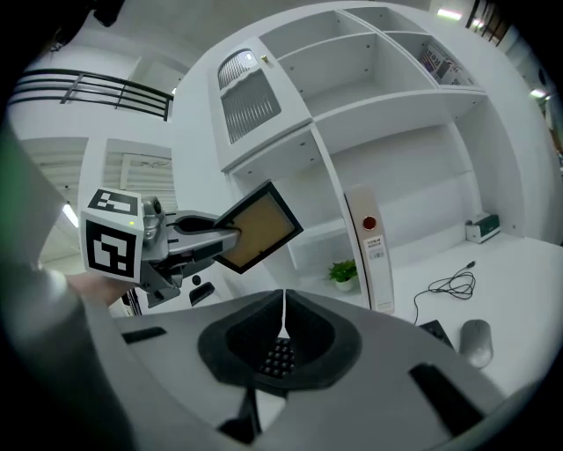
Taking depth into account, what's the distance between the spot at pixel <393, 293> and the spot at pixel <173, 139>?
227.2 centimetres
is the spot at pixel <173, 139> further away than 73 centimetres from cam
yes
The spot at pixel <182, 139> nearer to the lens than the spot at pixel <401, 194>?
no
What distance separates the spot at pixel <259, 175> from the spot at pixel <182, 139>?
142.3 centimetres
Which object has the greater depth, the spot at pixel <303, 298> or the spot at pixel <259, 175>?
the spot at pixel <259, 175>
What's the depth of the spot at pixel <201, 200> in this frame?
98.1 centimetres
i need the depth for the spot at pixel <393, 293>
23.5 centimetres
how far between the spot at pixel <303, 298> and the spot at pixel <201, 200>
115.2 centimetres
